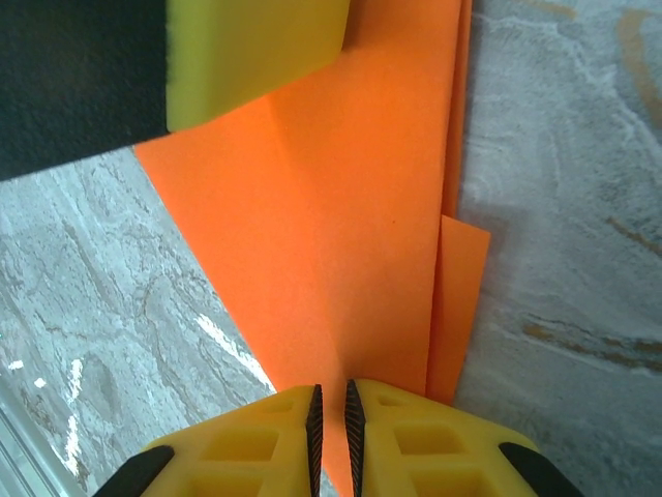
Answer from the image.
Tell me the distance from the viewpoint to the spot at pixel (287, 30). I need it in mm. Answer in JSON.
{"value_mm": 58}
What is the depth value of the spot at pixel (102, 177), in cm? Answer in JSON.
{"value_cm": 14}
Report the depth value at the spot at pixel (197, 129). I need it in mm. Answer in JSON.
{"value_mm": 106}
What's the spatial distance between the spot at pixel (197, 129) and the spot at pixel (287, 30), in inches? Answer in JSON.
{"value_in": 2}
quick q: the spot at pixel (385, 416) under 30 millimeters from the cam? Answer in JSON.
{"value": false}
